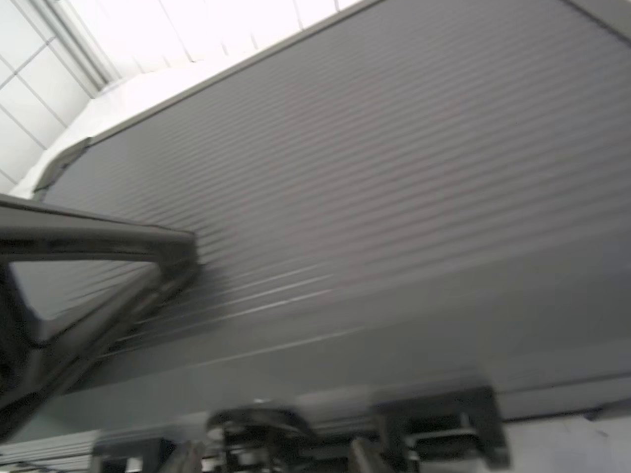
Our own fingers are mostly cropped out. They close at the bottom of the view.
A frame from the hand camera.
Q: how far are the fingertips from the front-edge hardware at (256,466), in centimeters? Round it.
2 centimeters.
